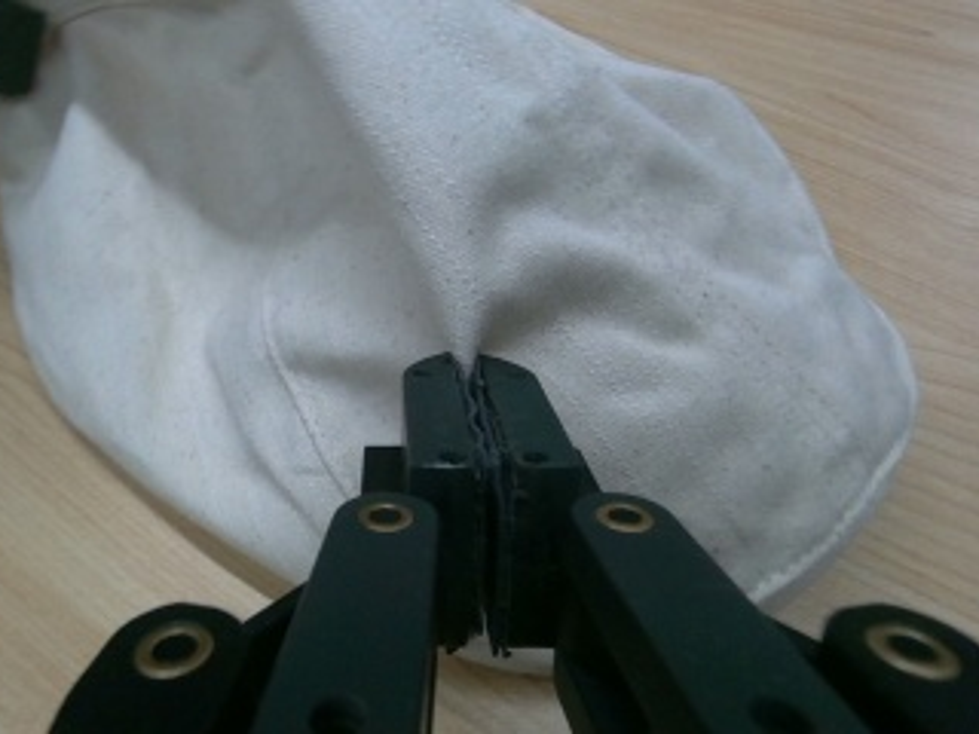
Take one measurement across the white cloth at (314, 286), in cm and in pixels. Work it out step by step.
Real size ≈ 23.4 cm
Edges: (13, 275), (875, 309)
Apparent size = √((875 - 13)² + (309 - 275)²) = 863 px
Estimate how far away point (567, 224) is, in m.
0.13
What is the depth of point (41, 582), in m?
0.15
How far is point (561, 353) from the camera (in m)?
0.13
